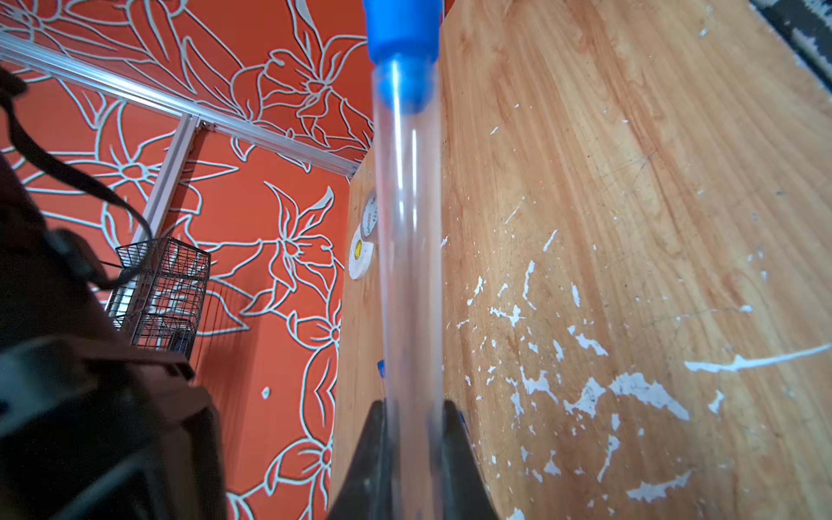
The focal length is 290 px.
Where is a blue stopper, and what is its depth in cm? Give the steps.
Location: (401, 54)
Edges: (369, 56), (438, 56)
Size in the image = 438 - 369 = 69 px
Actual size ~ 1.4 cm
Distance = focal length * actual size / size in the image = 290 * 1.4 / 69 = 5.9 cm
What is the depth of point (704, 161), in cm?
16.2
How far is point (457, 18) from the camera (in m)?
0.448
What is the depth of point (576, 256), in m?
0.216
